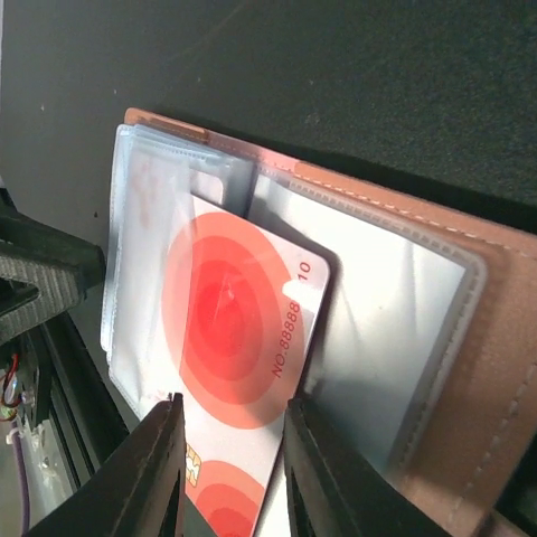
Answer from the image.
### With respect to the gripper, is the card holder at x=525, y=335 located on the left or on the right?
Right

